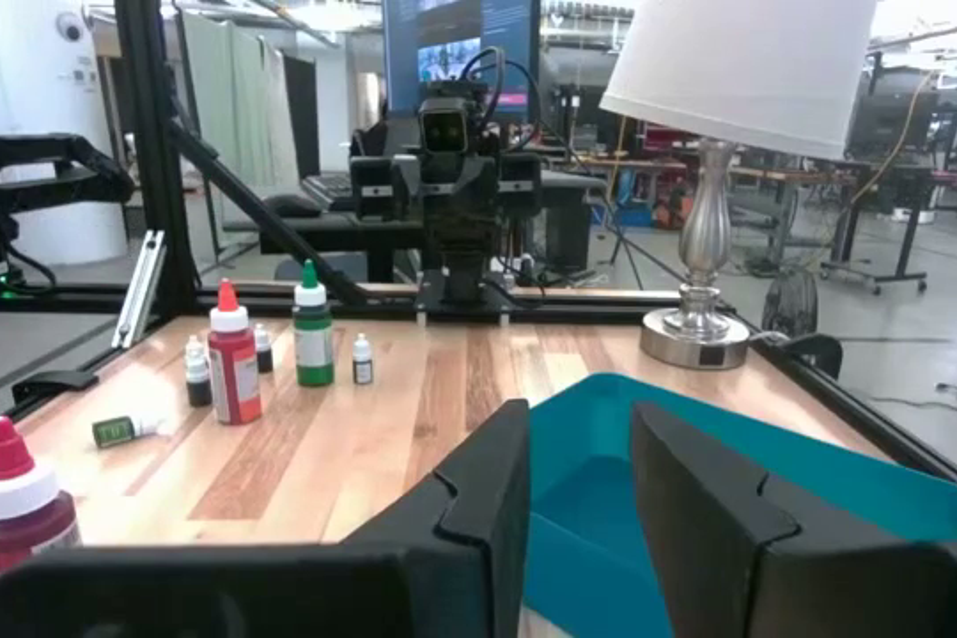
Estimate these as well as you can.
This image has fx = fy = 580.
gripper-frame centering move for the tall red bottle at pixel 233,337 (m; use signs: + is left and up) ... [0.244, -0.117]
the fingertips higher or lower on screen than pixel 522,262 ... lower
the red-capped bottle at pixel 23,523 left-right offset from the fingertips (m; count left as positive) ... 0.221
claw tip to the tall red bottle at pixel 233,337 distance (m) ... 0.426
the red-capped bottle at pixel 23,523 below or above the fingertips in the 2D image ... below
